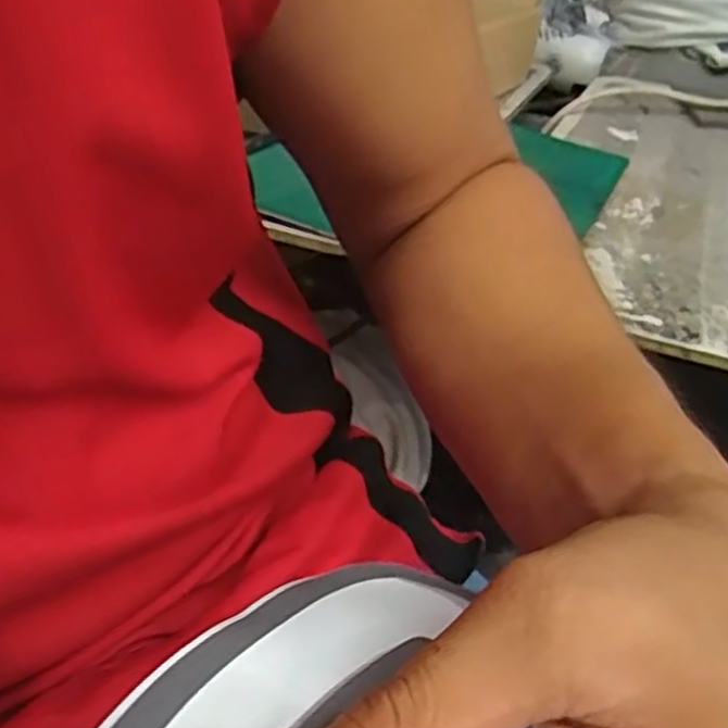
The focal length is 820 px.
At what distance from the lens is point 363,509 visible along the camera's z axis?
0.387m

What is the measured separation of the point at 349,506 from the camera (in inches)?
15.05

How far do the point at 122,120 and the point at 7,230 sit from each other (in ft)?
0.130

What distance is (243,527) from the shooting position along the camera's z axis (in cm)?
35.6

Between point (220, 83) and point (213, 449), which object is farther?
point (213, 449)

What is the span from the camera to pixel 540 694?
12.7 cm

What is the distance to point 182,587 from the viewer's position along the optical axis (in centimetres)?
33.1

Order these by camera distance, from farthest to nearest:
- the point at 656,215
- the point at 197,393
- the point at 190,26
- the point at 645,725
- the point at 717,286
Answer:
the point at 656,215, the point at 717,286, the point at 197,393, the point at 190,26, the point at 645,725

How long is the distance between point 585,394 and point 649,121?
69.7 cm

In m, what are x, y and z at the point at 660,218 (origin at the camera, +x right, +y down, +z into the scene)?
(0.228, -0.108, 0.662)

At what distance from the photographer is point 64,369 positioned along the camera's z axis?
24.3 centimetres

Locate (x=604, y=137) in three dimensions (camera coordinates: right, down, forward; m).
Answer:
(0.227, -0.208, 0.822)

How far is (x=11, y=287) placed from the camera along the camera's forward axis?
21.7cm

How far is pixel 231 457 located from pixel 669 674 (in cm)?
23.7

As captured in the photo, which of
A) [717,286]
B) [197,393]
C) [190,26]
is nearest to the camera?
[190,26]

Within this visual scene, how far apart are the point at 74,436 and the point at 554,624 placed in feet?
0.641

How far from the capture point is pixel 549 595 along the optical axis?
0.437 ft

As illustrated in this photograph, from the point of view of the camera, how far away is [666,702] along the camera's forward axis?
124 mm

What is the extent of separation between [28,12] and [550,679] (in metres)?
0.176

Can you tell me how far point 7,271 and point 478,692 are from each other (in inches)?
6.32

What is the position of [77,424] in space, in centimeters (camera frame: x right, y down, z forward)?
(-9.7, 2.1, 27.5)

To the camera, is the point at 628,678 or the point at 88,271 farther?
the point at 88,271

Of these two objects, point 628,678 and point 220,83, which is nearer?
point 628,678
